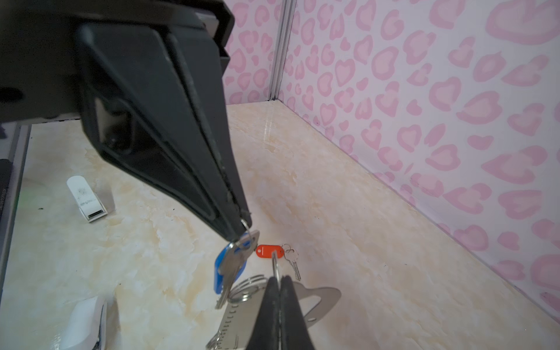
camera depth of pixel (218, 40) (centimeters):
11.2
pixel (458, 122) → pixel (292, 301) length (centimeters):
54.3
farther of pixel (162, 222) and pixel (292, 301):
pixel (162, 222)
